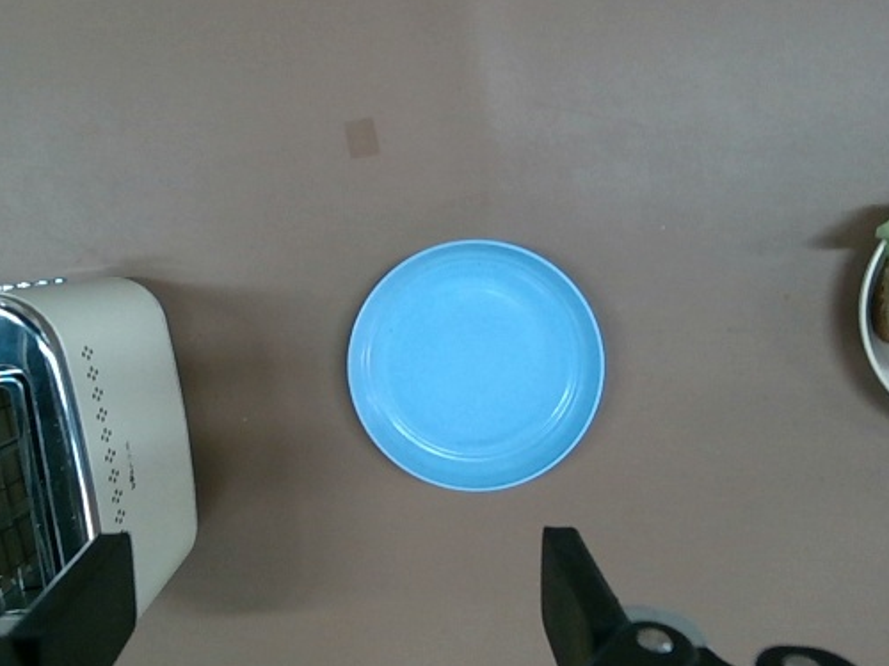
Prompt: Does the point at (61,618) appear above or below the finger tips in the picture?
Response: Below.

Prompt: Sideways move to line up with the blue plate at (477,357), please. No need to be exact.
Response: 3 inches to the right.

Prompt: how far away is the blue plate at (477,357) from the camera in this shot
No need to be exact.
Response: 22 inches.

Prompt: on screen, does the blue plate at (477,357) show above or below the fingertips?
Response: Above.

